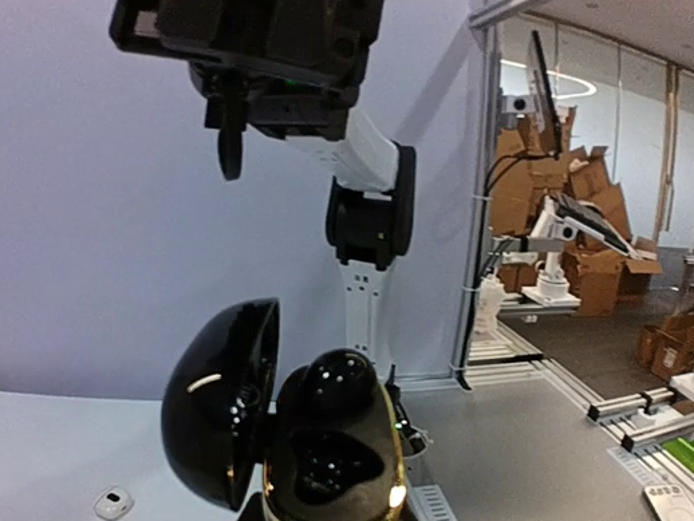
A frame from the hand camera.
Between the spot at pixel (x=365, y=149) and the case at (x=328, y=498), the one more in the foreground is the case at (x=328, y=498).
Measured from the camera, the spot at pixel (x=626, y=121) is three hundred ninety-eight centimetres away.
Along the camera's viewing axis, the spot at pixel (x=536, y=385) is ninety-one centimetres out.
